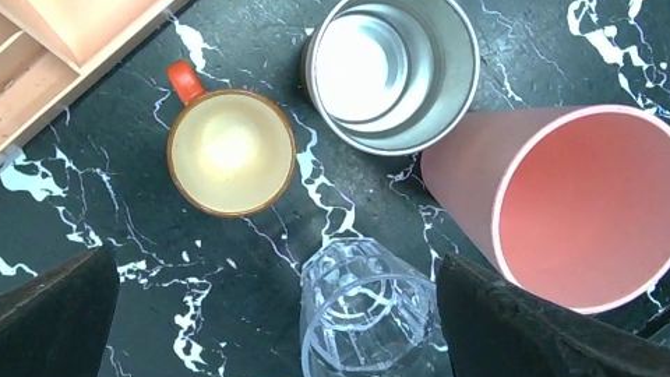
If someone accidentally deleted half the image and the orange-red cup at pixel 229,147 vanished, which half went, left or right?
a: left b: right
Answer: a
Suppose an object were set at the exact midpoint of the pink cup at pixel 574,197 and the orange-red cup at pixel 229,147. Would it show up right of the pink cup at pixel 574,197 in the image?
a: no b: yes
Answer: a
